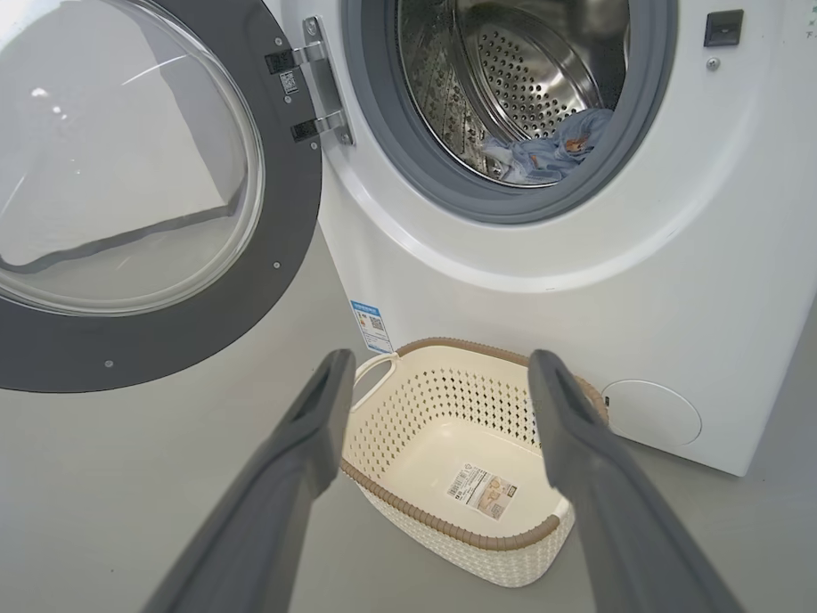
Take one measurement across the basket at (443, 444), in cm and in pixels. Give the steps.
Actual span ≈ 28.0 cm
Edges: (412, 343), (484, 578)
Span in pixels = √((484 − 412)² + (578 − 343)²) = 246 px
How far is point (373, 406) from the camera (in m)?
0.553
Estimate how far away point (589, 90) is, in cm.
66.4
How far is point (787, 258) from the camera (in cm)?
32.2
